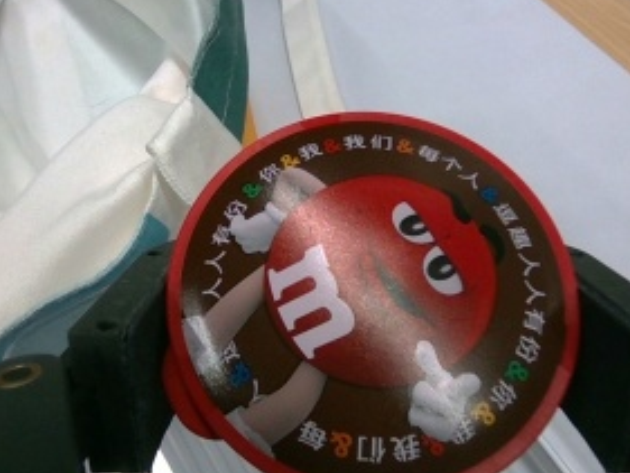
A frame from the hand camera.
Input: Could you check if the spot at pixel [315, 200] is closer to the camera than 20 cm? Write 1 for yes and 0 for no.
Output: 1
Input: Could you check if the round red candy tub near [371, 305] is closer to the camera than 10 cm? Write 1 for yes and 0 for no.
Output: 1
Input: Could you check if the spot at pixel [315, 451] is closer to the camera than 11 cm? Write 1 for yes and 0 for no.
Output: 1
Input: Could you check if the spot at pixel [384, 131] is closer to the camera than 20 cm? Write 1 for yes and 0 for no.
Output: 1
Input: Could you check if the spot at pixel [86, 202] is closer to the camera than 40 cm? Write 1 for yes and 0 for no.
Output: 1
